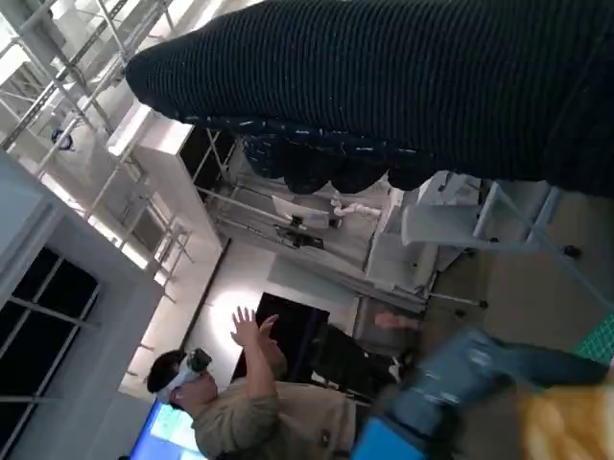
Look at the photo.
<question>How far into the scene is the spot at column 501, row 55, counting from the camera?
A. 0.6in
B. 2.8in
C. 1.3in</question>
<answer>B</answer>
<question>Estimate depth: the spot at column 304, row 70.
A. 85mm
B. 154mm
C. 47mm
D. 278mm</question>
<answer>A</answer>
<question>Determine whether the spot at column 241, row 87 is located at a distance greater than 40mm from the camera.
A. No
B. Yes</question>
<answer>B</answer>
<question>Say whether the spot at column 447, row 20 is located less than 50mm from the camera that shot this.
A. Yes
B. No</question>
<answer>B</answer>
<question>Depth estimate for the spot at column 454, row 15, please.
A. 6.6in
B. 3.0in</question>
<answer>B</answer>
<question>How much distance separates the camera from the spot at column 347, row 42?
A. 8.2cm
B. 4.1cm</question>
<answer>A</answer>
